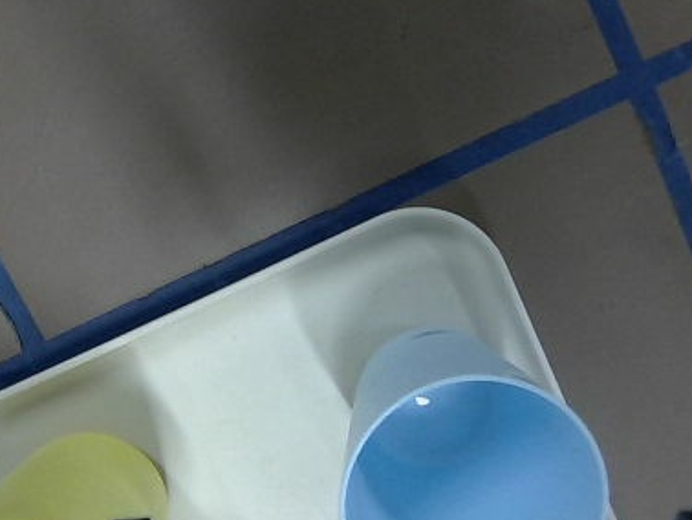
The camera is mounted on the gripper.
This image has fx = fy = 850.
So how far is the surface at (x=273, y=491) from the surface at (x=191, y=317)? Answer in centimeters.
Estimated: 7.5 cm.

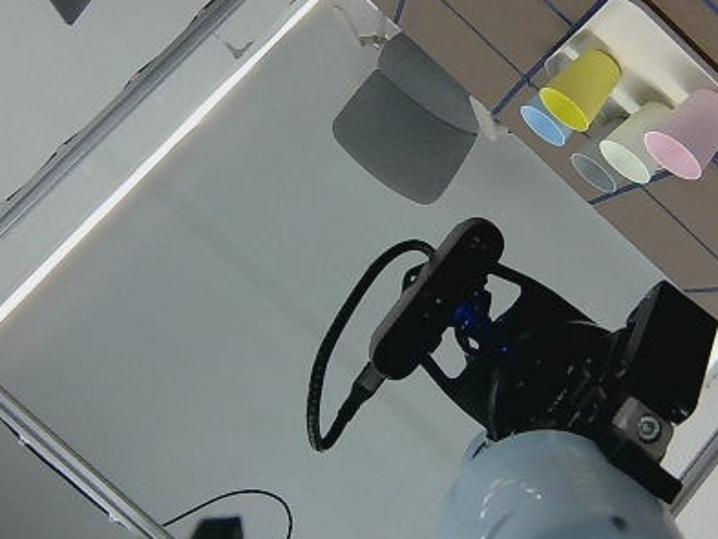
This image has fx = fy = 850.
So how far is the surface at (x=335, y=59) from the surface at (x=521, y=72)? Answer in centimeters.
Estimated: 159.6 cm.

